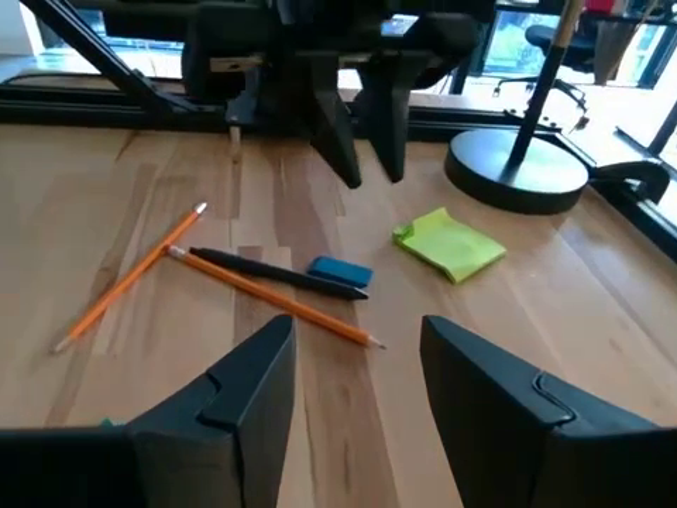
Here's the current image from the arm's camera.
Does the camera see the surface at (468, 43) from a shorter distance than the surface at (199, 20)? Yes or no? no
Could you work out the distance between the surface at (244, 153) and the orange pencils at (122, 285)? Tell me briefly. roughly 9.5 in
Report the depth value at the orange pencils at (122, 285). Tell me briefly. I'd say 12.7 in.
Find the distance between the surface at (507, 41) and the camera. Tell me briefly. I'd estimate 130.8 in.
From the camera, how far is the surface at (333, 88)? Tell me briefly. It's roughly 10.3 in from the lens.
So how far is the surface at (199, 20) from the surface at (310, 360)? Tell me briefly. About 8.1 in apart.
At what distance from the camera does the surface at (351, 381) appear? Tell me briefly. Estimated at 11.4 in.
